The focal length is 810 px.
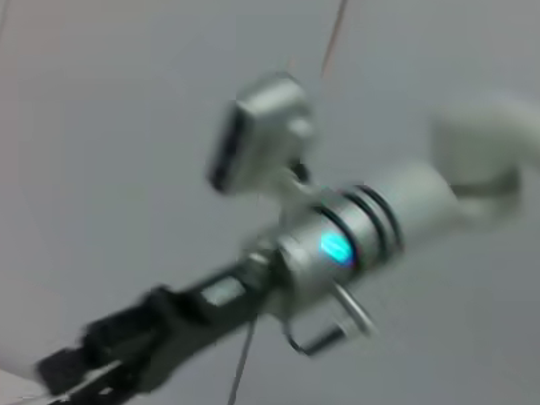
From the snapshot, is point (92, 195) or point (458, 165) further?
point (92, 195)

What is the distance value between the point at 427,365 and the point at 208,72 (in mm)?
353

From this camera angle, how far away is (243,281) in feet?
1.606

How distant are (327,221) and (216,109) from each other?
0.331 m

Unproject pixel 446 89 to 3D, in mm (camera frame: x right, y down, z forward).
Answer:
(160, -103, 765)

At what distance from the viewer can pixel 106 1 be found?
33.12 inches

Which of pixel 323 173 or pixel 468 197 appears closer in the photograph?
pixel 468 197

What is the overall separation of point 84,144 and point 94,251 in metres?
0.111

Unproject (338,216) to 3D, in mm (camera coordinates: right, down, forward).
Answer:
(42, 9, 509)

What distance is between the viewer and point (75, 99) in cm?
84.3

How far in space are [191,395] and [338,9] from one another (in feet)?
1.316

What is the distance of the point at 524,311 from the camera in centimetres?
74.1

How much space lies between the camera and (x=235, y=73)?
0.808m

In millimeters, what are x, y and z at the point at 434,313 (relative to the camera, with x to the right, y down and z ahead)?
(151, 103, 757)

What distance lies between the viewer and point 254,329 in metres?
0.791

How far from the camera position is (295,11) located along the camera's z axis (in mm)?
799

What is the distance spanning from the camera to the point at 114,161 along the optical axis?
0.830 metres

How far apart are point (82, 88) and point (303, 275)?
1.446ft

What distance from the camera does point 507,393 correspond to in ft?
2.425

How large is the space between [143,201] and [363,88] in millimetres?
244
